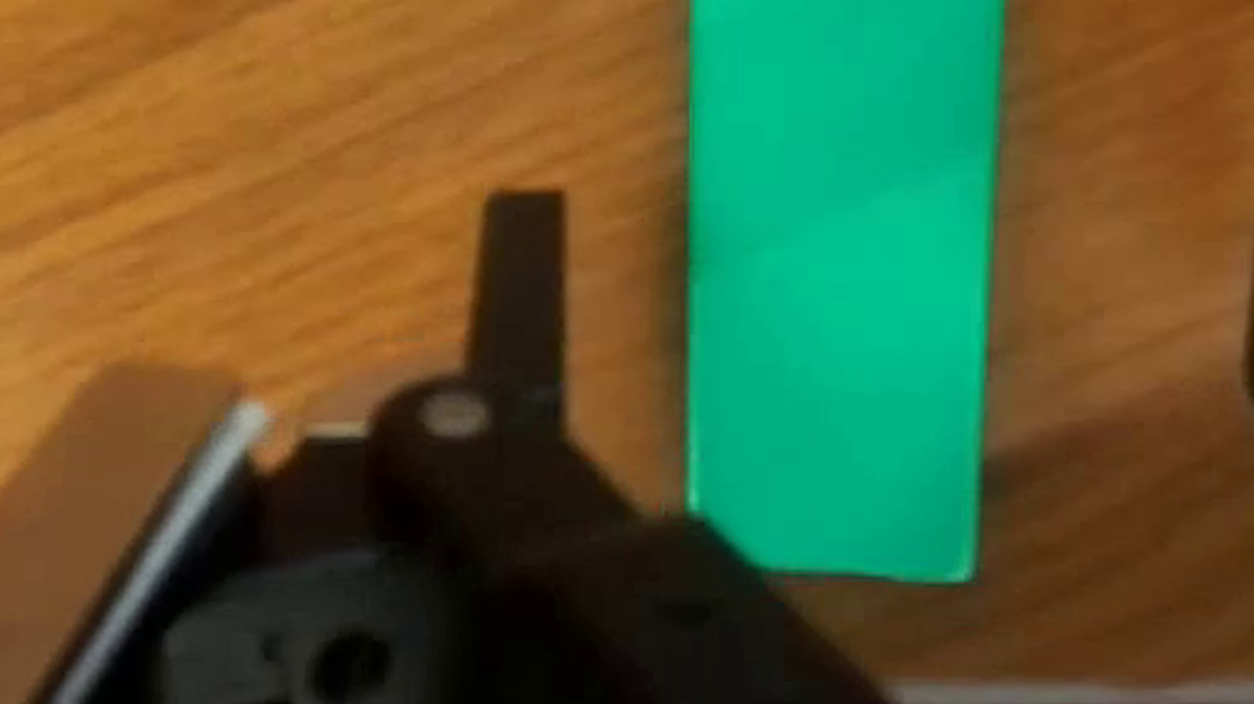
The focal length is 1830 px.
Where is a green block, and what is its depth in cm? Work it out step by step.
Location: (840, 36)
Opposite edges: (691, 261), (989, 267)
Apparent size = √((989 − 691)² + (267 − 261)²) = 298 px
True size ≈ 2.7 cm
Distance = focal length × true size ÷ apparent size = 1830 × 2.7 ÷ 298 = 16.6 cm
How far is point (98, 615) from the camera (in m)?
0.099
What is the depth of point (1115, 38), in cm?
17.7
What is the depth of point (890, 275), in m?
0.165
